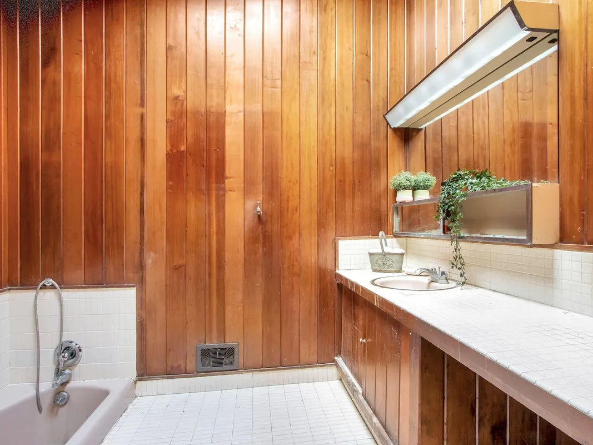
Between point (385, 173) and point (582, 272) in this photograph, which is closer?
point (582, 272)

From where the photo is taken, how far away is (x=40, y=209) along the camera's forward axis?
1.86 m

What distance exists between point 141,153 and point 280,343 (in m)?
1.58

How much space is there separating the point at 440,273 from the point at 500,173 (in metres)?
0.58

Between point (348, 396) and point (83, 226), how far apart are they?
2.02 meters

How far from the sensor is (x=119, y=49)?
1.93 meters

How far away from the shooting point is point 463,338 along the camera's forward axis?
2.78 feet

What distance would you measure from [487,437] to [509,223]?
0.86m

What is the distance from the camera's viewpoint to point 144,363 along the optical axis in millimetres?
1960

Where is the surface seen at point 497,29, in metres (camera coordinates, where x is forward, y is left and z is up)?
(1.23, -0.82, 0.79)

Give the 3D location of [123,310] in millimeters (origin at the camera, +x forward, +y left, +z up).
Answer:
(1922, 1111, -563)

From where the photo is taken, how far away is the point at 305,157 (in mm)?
2127

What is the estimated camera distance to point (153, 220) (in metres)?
1.96

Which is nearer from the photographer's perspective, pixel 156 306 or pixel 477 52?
pixel 477 52

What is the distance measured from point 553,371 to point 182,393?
2.04 metres

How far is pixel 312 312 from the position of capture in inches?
84.3

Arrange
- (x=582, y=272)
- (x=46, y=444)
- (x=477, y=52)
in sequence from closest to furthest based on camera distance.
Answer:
(x=582, y=272) < (x=477, y=52) < (x=46, y=444)

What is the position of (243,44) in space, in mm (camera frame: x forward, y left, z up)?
(2047, 365, 1214)

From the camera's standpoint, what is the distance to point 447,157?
72.8 inches

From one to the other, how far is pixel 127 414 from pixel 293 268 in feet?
4.33

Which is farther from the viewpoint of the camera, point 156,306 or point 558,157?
point 156,306

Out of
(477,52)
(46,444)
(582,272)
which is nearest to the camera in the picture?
(582,272)

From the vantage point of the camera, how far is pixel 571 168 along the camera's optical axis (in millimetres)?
1104
